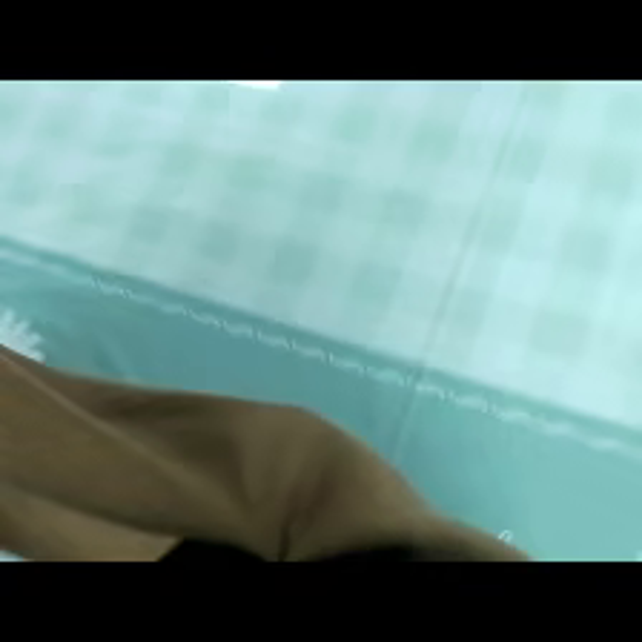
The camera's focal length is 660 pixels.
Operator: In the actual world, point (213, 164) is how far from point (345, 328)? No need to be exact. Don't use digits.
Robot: twenty-three centimetres
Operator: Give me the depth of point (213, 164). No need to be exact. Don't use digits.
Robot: sixty-seven centimetres
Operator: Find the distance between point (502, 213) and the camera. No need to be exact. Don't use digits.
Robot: fifty-eight centimetres
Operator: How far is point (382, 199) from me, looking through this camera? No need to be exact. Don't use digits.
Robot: sixty-one centimetres
